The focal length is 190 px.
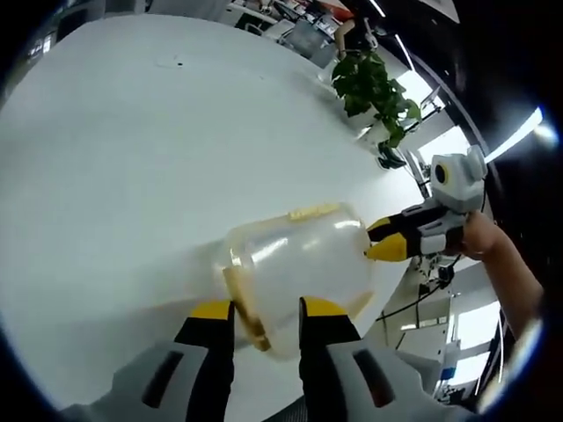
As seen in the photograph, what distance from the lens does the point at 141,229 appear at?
0.453 ft

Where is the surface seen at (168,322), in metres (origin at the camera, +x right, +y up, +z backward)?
(-0.093, -0.095, -0.121)

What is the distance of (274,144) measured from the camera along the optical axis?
29.0 centimetres

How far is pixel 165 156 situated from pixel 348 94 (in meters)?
0.630

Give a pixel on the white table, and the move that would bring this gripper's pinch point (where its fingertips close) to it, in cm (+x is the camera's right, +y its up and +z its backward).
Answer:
(132, 158), offset (-15.1, 10.9, -2.6)

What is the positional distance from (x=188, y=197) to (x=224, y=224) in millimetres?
48

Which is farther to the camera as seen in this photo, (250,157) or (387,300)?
(387,300)

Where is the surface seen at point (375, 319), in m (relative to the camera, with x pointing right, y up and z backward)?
(0.198, -0.213, -0.289)

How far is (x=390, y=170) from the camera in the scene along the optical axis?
705 mm

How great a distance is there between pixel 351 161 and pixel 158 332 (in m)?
0.513

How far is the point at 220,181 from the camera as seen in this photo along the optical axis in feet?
0.682

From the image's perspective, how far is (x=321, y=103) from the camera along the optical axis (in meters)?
0.523

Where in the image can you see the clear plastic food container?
(299, 259)

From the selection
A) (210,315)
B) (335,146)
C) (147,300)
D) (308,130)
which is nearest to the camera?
(210,315)

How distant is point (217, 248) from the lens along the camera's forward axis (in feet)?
0.582

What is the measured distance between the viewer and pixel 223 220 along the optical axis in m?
0.192

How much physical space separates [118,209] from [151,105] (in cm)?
15.5

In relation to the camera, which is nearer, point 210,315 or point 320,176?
point 210,315

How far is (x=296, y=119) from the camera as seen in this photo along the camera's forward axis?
36.9cm

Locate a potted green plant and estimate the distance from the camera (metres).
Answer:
(374, 88), 0.432 metres
